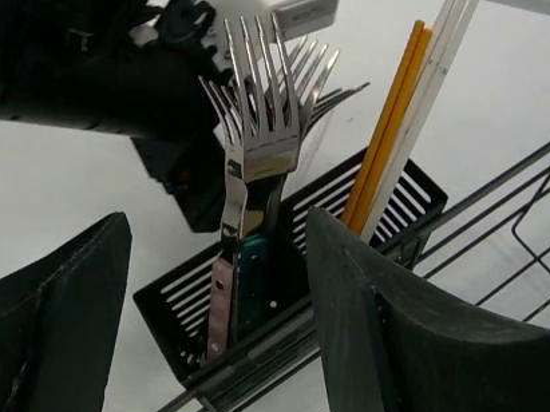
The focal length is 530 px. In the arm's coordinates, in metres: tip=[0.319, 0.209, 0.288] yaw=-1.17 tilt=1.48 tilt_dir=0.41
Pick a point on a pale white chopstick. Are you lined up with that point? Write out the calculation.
Pale white chopstick: pixel (456, 15)
Where the gripper would land, going straight down: (257, 392)
Error right in the image ~ 0.102 m
Error up in the image ~ 0.116 m
Image right, in the arm's axes = (cos(yaw), sin(yaw)) = (cos(-1.17), sin(-1.17)) = (0.390, -0.921)
Image up, in the arm's axes = (-sin(yaw), cos(yaw)) = (0.921, 0.390)
Move = error right * image right + error up * image up = 0.102 * (0.390, -0.921) + 0.116 * (0.921, 0.390) = (0.147, -0.049) m
Goal = tip + move = (0.319, 0.209) + (0.147, -0.049) = (0.466, 0.160) m
Length of the move = sqrt(0.147**2 + (-0.049)**2) = 0.155 m
Lined up (within 0.02 m)? 0.155 >= 0.02, so no
